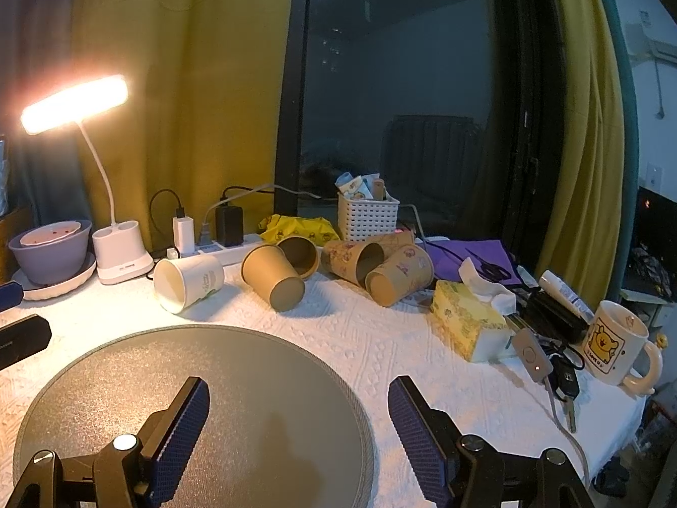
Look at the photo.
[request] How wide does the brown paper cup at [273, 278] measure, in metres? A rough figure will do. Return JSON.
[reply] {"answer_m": 0.06}
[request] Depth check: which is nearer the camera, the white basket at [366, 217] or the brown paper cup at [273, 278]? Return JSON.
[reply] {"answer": "brown paper cup"}
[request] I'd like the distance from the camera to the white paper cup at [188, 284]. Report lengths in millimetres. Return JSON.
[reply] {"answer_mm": 358}
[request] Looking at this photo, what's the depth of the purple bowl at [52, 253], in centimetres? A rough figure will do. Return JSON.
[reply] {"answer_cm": 36}
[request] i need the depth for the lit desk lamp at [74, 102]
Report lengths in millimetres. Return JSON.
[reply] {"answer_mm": 252}
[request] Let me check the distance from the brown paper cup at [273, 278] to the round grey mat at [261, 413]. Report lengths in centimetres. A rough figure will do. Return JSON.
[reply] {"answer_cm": 18}
